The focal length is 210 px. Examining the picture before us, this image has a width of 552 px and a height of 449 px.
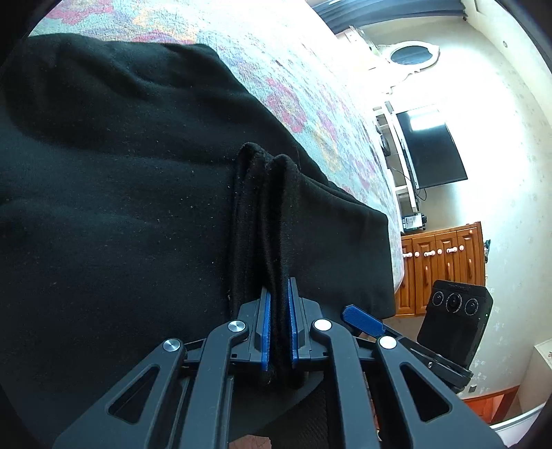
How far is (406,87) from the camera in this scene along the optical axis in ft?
5.42

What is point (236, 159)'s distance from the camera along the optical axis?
0.14m

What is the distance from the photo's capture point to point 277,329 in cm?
10.7

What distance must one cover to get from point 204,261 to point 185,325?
3.7cm

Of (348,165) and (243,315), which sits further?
(348,165)

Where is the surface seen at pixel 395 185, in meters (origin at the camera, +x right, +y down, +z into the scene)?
(1.009, -0.396, 1.580)

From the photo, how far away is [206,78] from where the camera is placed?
11.7 centimetres

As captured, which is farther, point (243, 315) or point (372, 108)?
point (372, 108)

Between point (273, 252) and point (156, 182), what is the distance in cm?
8.0

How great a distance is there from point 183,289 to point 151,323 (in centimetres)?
2.5

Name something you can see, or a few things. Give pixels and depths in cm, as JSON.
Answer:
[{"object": "wooden cabinet", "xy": [445, 266], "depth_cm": 113.6}, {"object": "floral bedspread", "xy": [262, 58], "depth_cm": 19.7}]

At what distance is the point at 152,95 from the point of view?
0.09 metres

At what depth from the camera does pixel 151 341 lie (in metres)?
0.08

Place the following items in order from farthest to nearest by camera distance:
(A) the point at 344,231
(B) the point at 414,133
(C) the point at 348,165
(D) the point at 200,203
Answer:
1. (B) the point at 414,133
2. (C) the point at 348,165
3. (A) the point at 344,231
4. (D) the point at 200,203

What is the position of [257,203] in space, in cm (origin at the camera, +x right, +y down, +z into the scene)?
(-1.3, -1.8, 13.5)

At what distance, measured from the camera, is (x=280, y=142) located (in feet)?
0.56

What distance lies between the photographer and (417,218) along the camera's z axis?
4.833ft

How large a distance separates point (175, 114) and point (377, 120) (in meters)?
2.17
